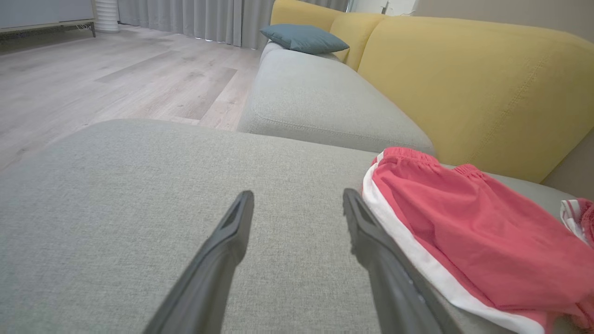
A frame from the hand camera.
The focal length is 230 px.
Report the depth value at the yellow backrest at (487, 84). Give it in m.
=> Looks like 0.56 m.
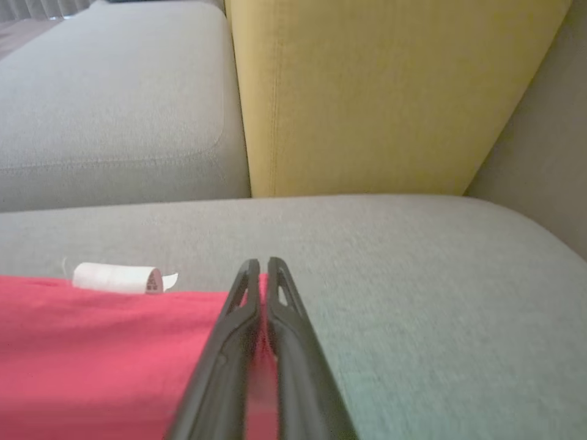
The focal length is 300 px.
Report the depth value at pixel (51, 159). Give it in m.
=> Looks like 0.36 m.
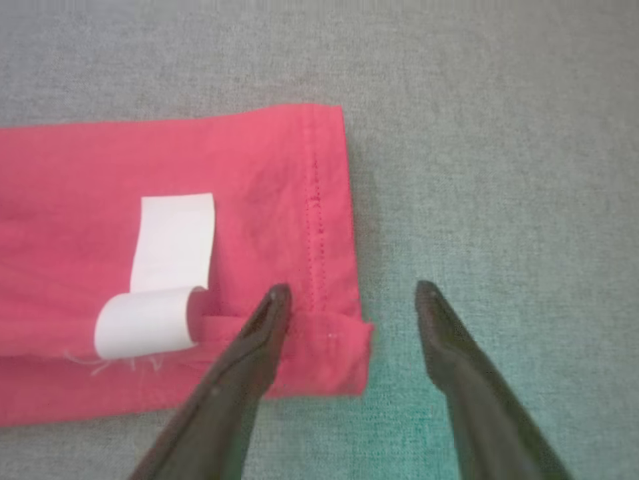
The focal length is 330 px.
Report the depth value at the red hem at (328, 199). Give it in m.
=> Looks like 0.12 m.
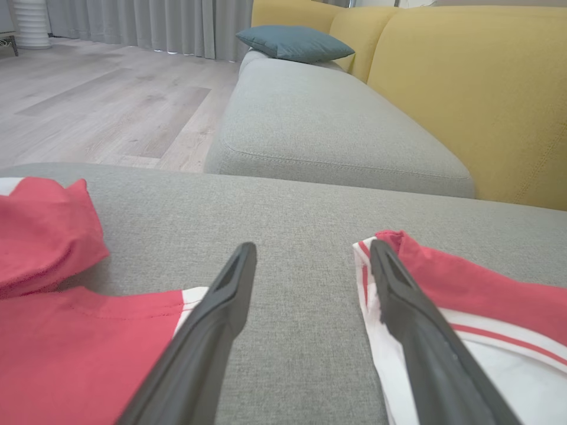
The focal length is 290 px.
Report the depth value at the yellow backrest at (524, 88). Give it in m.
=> Looks like 0.52 m.
